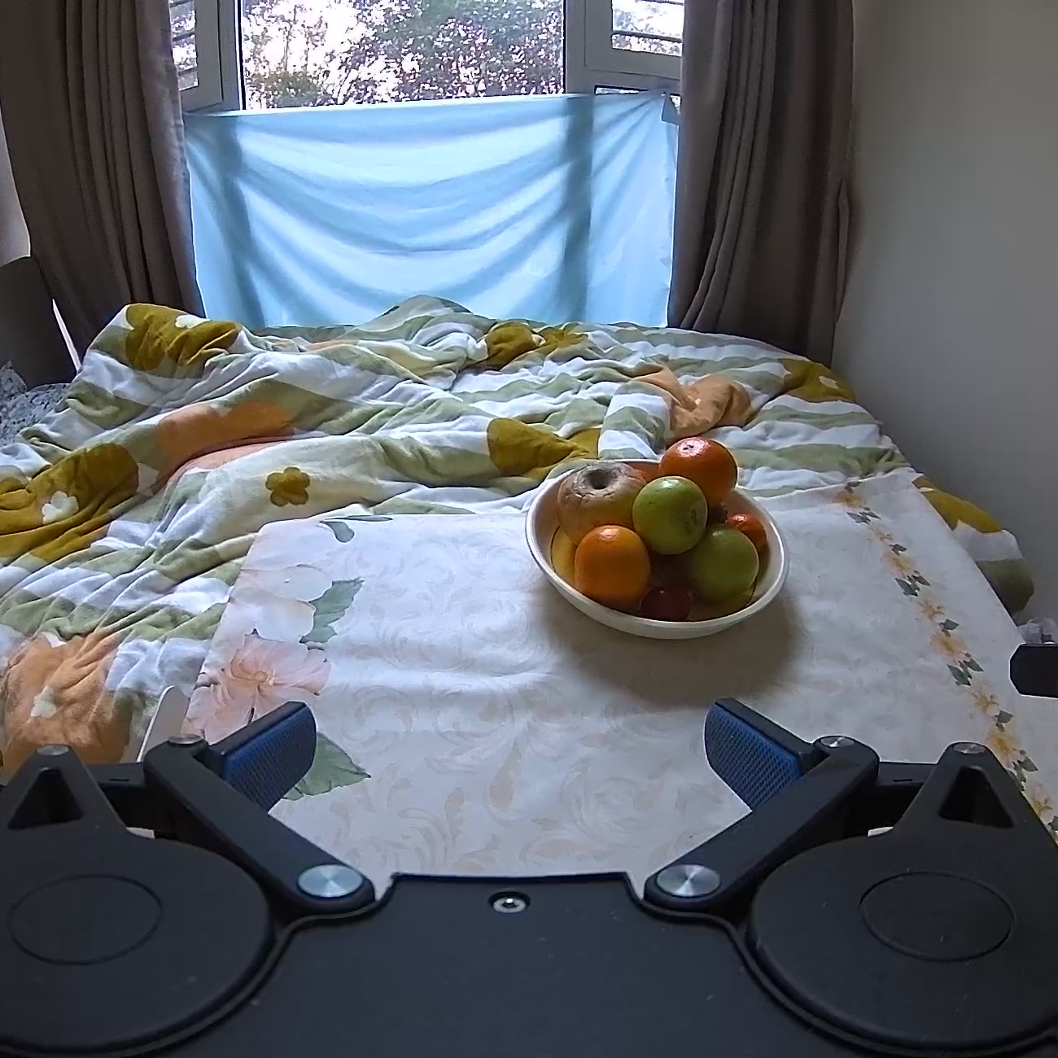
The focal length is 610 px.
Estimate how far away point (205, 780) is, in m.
0.081
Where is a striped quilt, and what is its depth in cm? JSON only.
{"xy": [63, 582], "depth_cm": 69.9}
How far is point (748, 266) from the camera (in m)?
1.314
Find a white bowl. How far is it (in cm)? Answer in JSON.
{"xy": [542, 516], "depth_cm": 45.9}
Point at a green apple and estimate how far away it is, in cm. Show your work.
Pixel: (669, 512)
Edge pixels: (669, 475), (669, 554)
Size in pixels = 554 − 475 = 79 px
True size ≈ 5.2 cm
Depth = focal length × true size ÷ size in pixels = 610 × 5.2 ÷ 79 = 40.2 cm
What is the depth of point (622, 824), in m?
0.302
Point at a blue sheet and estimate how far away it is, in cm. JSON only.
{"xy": [533, 207], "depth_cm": 137.7}
